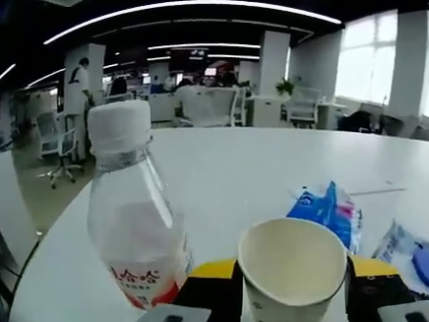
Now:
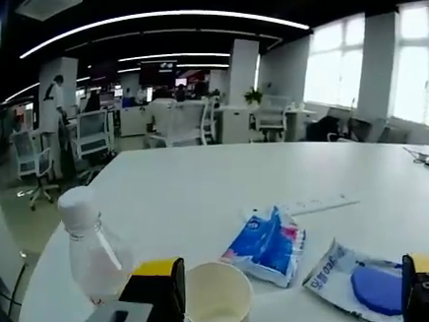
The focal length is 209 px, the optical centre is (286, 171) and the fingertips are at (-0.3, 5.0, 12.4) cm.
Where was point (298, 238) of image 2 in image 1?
[354, 217]
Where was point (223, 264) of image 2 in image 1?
[298, 221]
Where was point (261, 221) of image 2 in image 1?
[314, 197]
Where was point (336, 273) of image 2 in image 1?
[398, 253]
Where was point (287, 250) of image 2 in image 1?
[346, 228]
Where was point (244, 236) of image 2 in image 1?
[297, 211]
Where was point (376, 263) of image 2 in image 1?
out of view
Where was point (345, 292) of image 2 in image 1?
[409, 273]
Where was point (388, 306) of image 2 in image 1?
out of view
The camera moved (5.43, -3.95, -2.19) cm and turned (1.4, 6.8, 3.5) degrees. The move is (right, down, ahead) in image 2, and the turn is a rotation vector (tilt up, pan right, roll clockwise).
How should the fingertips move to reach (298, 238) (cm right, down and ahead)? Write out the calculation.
Same point in image 1: (354, 217)
Lens distortion: too large to triangulate
Depth by eye ~ 34.8 cm
Right of the camera ~ 2.0 cm
Down from the camera ~ 11.7 cm
Offset = (right, down, depth) - fingertips = (2.0, 11.7, 34.8) - (-0.3, 5.0, 12.4) = (2.3, 6.7, 22.4) cm
If I closed now, would that point be between the fingertips? no
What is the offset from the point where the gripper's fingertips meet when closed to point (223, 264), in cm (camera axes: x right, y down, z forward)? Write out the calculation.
Same point in image 1: (298, 221)
Lens distortion: too large to triangulate
Depth by eye ~ 17.7 cm
Right of the camera ~ -6.0 cm
Down from the camera ~ 8.8 cm
Offset = (right, down, depth) - fingertips = (-6.0, 8.8, 17.7) - (-0.3, 5.0, 12.4) = (-5.7, 3.8, 5.3) cm
If I closed now, would that point be between the fingertips? no
